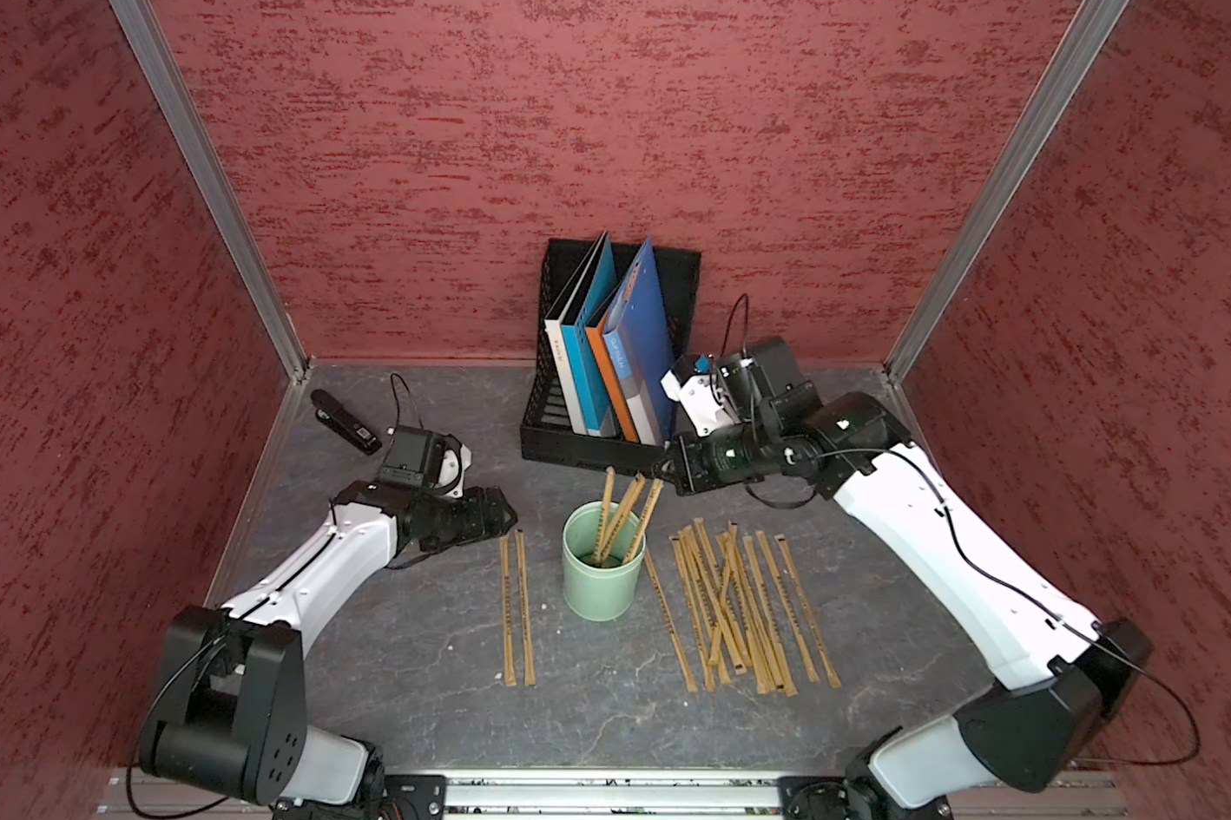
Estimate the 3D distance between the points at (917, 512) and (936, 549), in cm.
2.9
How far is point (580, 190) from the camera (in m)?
0.970
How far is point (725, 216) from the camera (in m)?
1.004
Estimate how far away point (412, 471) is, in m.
0.700
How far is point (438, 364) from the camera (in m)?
1.250
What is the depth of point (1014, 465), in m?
0.950
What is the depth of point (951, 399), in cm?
110.5
